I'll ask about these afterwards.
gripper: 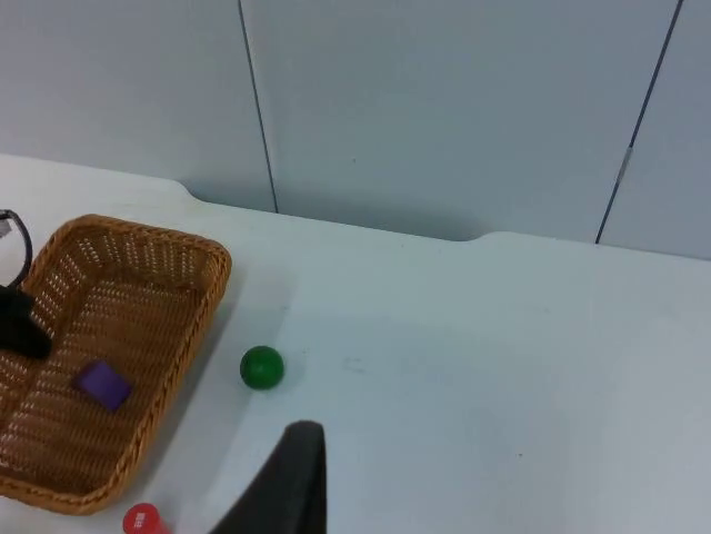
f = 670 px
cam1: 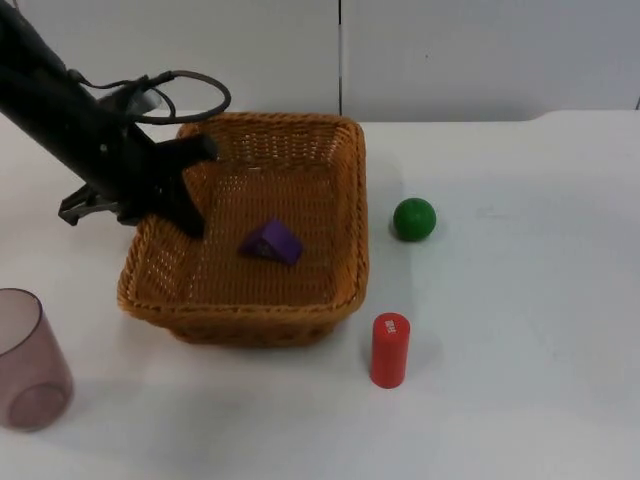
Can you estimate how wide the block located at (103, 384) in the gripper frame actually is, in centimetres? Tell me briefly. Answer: Approximately 3.0cm.
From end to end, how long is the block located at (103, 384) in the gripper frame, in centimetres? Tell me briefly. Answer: Looks like 5.0cm.
